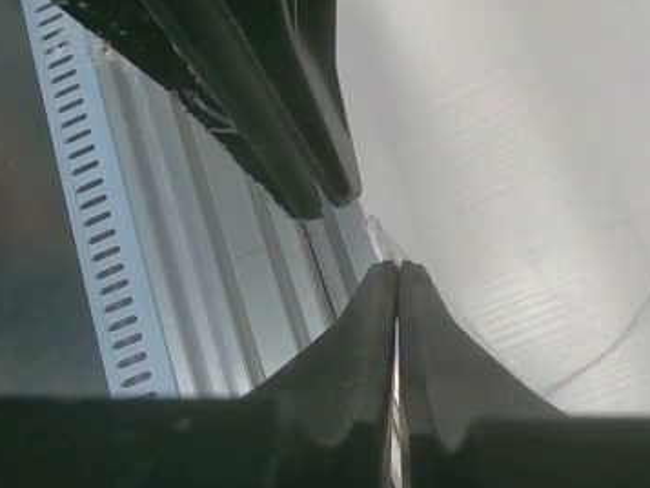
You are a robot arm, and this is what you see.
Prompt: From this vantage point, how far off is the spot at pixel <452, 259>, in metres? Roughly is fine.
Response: 0.37 m

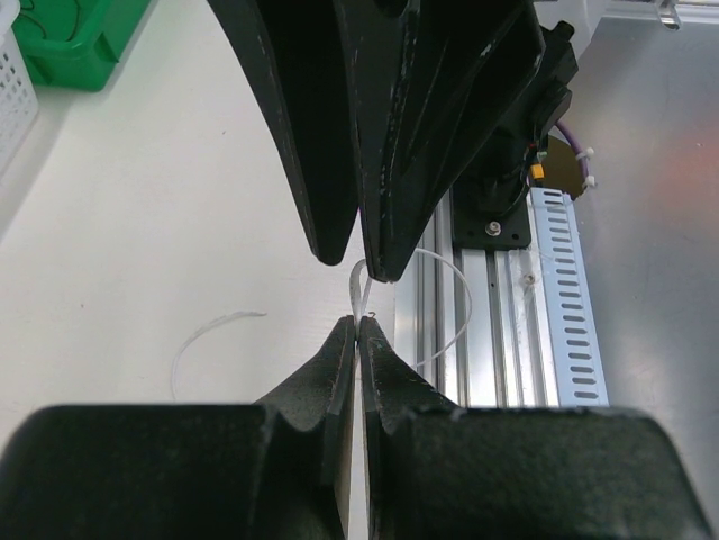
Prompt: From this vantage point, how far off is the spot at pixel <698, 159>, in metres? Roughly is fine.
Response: 0.45 m

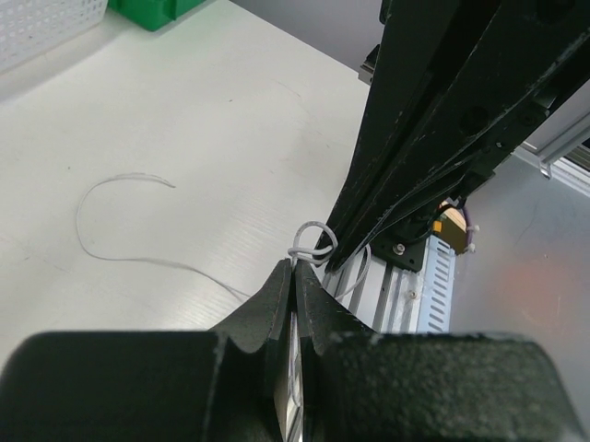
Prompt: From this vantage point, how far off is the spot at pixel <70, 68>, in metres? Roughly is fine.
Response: 0.41 m

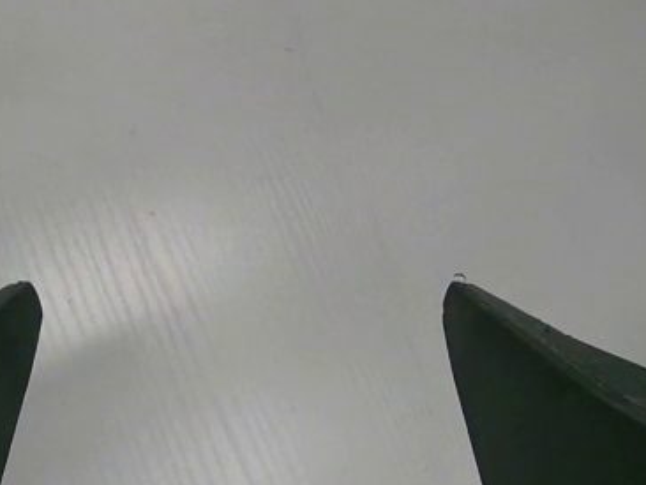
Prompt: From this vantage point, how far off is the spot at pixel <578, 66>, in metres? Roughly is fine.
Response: 0.41 m

